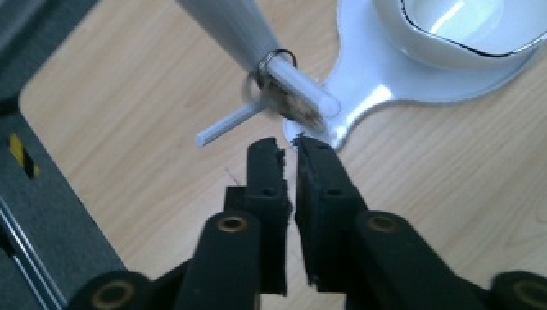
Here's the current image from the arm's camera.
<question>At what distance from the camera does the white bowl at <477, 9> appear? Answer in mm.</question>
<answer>The camera is 302 mm from the white bowl at <477, 9>.</answer>
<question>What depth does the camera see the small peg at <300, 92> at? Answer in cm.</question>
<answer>12.4 cm, roughly.</answer>
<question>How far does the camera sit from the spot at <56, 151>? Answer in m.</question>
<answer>About 0.401 m.</answer>
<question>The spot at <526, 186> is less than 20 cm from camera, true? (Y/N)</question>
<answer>N</answer>
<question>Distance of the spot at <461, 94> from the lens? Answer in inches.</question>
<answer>It's roughly 11.8 in from the lens.</answer>
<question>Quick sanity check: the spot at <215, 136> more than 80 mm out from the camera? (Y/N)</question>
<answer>Y</answer>
